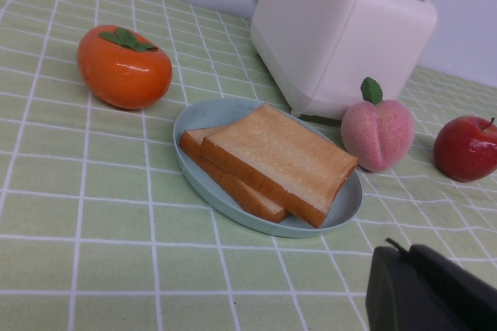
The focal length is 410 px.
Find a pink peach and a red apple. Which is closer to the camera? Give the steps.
Pink peach: pixel (377, 125), depth ≈ 43.9 cm
Red apple: pixel (470, 143), depth ≈ 49.7 cm
Comparison: 43.9 < 49.7
Answer: pink peach
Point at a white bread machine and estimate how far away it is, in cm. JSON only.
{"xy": [329, 42], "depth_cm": 44.1}
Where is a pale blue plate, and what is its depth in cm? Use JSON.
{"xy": [217, 111], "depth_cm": 43.3}
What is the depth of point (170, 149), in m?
0.372
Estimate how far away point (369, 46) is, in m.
0.440
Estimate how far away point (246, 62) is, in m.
0.609
